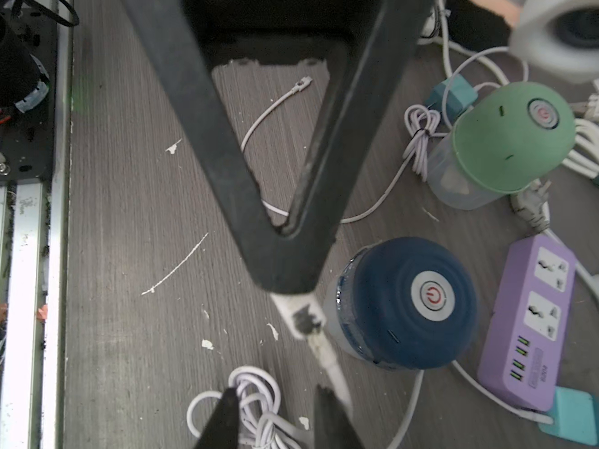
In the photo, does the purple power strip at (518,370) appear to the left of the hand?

no

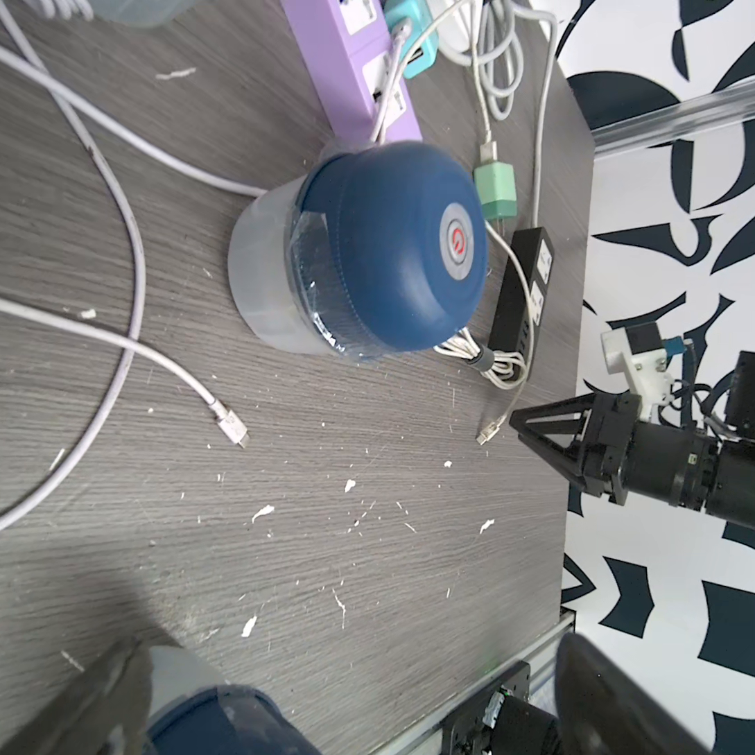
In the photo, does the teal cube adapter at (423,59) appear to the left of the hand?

no

